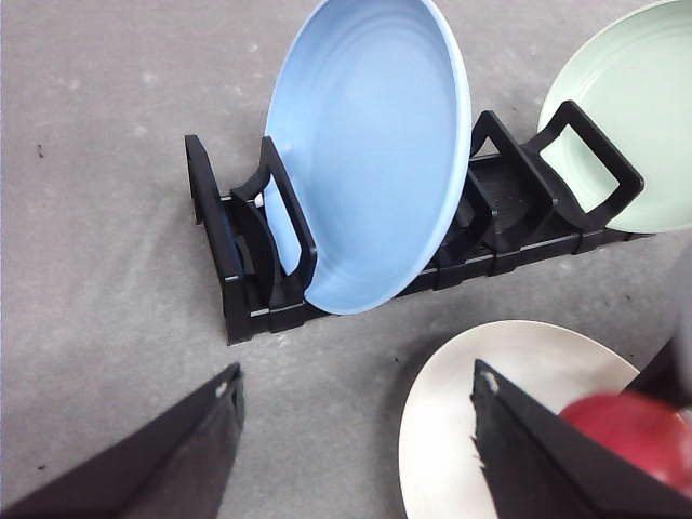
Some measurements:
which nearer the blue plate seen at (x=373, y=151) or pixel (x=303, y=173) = blue plate seen at (x=373, y=151)
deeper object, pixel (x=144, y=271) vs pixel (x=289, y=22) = pixel (x=289, y=22)
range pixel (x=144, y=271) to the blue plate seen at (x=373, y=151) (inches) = 7.3
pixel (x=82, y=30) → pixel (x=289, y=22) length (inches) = 8.6
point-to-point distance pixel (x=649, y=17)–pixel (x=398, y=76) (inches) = 10.9
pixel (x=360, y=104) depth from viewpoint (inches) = 12.9
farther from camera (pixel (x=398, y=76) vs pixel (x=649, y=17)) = pixel (x=649, y=17)
